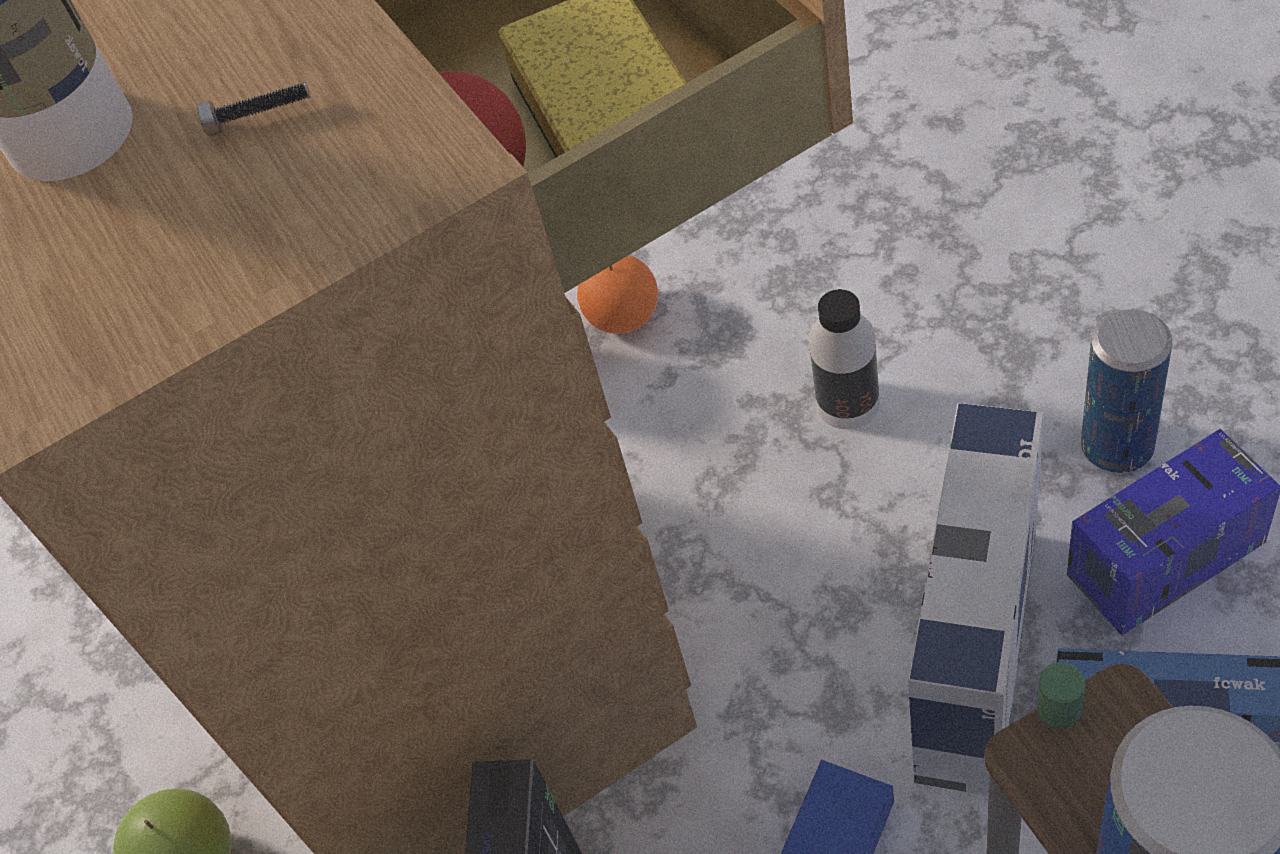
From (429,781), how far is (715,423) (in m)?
0.413

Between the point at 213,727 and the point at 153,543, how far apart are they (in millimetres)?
154

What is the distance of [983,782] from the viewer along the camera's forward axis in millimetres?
1087

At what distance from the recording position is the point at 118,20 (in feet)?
2.663

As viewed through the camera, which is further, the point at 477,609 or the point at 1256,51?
the point at 1256,51

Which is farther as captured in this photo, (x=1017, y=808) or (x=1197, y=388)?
(x=1197, y=388)

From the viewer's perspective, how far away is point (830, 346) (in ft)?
3.977

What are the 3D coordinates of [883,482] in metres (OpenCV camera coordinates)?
(0.183, 0.042, 1.253)

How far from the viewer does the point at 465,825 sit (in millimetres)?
1073

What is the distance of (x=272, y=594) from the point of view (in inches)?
31.73

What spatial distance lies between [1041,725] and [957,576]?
20.0 centimetres

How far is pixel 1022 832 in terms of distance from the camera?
3.563 feet

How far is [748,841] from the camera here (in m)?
1.112

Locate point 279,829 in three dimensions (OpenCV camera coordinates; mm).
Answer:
(-252, 282, 1170)

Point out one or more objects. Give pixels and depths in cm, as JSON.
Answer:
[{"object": "box", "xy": [1171, 530], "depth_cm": 110.9}, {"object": "bottle", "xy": [844, 362], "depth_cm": 121.6}]

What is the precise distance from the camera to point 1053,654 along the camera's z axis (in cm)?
115.3

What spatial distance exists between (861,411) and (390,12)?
50.4 cm

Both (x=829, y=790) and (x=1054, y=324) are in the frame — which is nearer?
(x=829, y=790)
